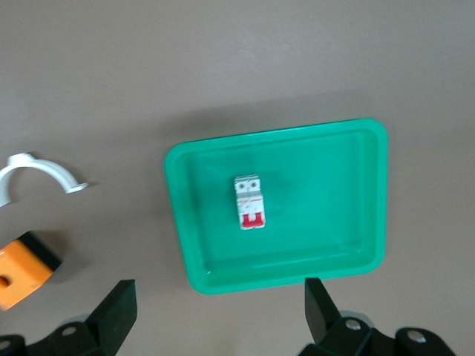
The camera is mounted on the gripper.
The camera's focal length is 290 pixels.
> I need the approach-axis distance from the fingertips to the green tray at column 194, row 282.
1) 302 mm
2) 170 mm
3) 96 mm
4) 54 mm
1)
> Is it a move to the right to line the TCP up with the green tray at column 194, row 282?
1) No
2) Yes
1)
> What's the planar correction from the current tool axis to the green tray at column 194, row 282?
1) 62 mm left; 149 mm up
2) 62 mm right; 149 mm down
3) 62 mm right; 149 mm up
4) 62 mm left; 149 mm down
4)
